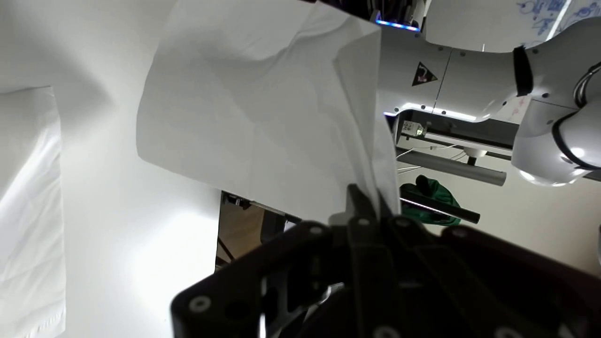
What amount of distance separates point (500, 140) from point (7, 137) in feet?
4.22

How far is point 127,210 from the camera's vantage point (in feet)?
1.12

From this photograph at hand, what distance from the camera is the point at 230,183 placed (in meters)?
0.21

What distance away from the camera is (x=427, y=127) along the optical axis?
4.227 feet

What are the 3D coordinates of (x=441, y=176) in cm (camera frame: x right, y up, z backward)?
(121.4, -5.0, -300.7)

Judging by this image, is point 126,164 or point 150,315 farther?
point 150,315

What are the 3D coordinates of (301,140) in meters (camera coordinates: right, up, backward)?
(-0.001, 0.017, -0.190)

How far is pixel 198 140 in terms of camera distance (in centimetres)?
21.5

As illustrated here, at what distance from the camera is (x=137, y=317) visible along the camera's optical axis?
398 millimetres

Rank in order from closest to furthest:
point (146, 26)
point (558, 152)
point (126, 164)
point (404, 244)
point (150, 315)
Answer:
point (404, 244), point (146, 26), point (126, 164), point (150, 315), point (558, 152)

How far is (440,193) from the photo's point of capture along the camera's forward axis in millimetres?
2678

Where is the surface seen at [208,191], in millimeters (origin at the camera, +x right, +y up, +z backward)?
(-129, -29, -471)

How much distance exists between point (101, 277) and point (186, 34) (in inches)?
10.12

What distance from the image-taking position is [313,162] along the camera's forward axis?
188mm

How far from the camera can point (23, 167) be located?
0.23 meters

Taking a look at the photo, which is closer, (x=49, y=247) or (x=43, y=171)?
(x=43, y=171)

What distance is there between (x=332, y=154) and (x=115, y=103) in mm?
214

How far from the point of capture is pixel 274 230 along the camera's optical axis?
0.55 metres

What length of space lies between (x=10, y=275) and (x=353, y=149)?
0.26 metres

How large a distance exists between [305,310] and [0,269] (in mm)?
245

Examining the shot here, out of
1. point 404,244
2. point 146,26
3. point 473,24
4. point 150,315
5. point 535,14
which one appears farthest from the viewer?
point 473,24

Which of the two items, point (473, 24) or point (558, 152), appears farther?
point (473, 24)

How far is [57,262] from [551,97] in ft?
2.17
